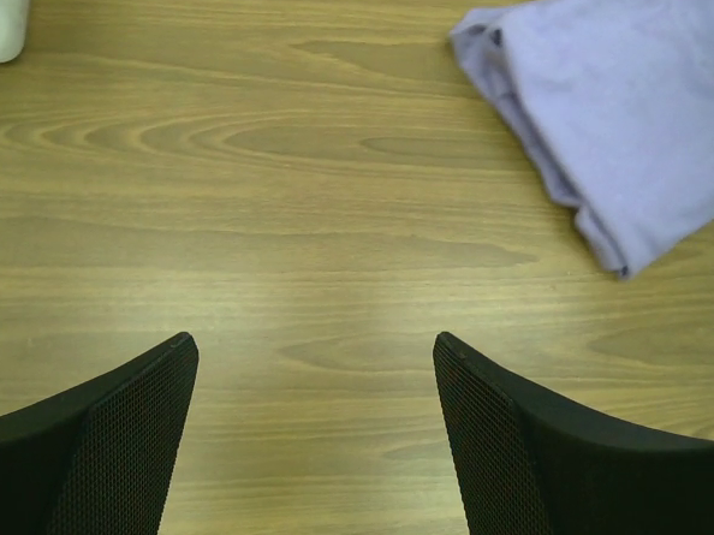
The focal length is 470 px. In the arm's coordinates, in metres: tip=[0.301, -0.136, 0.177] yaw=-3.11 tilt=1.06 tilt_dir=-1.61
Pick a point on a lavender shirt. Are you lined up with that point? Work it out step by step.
Lavender shirt: pixel (618, 112)
Spot straight below the gripper: (291, 359)
Offset right in the picture ≈ 0.237 m
Offset up in the picture ≈ 0.179 m
Picture right, in the arm's axes = (cos(yaw), sin(yaw)) = (cos(-3.11), sin(-3.11)) = (-1.000, -0.032)
Picture up, in the arm's axes = (-sin(yaw), cos(yaw)) = (0.032, -1.000)
Move = offset right × picture right + offset up × picture up = 0.237 × (-1.000, -0.032) + 0.179 × (0.032, -1.000) = (-0.231, -0.187) m
New position = tip + move = (0.301, -0.136) + (-0.231, -0.187) = (0.070, -0.323) m
Distance to move = √((-0.231)² + (-0.187)²) = 0.297 m
Lined up (within 0.02 m)? 0.297 ≥ 0.02, so no
